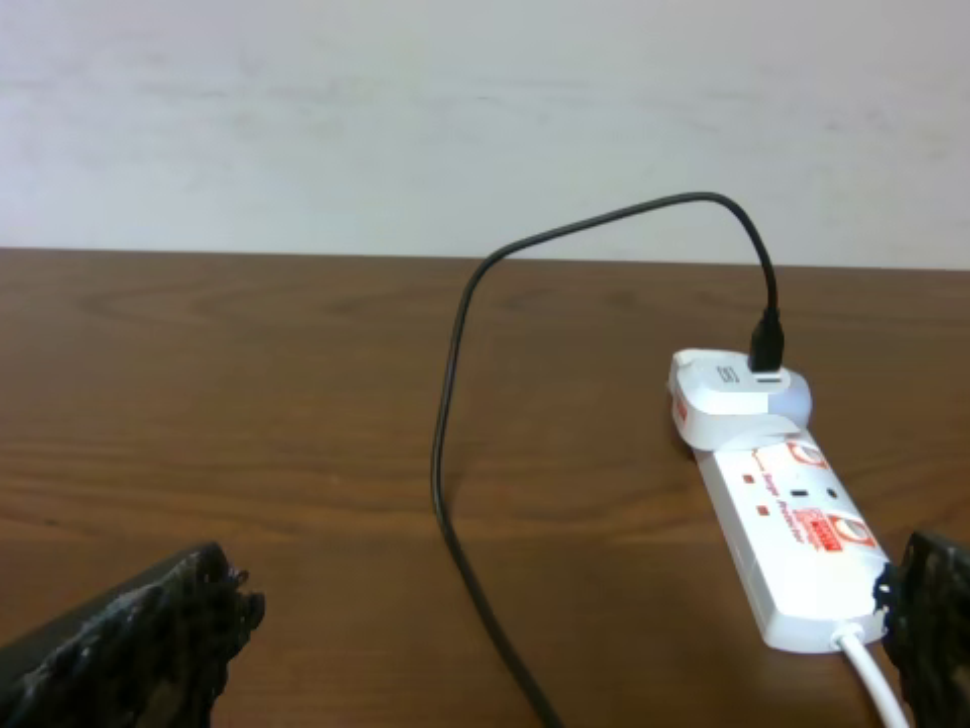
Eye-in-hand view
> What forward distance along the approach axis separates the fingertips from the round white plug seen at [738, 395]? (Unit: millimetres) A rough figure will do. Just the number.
230
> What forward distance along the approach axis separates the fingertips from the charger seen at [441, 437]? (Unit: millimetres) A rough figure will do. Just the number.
253
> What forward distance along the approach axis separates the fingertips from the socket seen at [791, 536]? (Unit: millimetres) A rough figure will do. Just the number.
165
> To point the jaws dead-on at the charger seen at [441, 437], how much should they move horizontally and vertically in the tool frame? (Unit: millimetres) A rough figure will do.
left 65, down 126
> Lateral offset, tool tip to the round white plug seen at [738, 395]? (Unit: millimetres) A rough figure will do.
right 95
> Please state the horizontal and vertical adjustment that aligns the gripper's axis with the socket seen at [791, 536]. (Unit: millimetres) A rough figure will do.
right 107, down 124
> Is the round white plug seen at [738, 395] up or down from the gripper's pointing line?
down
